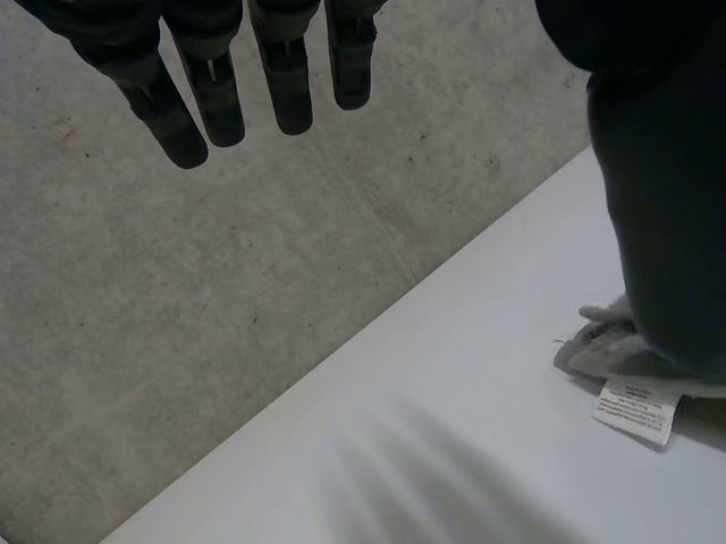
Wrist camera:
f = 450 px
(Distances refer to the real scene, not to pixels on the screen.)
direct distance the spot at pixel x=511, y=176–the spot at pixel x=276, y=414	0.493 m
direct distance the spot at pixel x=246, y=486–the spot at pixel x=314, y=449	0.083 m
direct distance the spot at pixel x=470, y=299–the spot at pixel x=471, y=214	0.234 m
camera depth of the spot at pixel x=471, y=214	0.675 m
the spot at pixel x=511, y=176 observed depth	0.696 m
the spot at pixel x=470, y=299 distance from lens	0.480 m
camera-to-spot at pixel x=276, y=414 distance	0.537 m
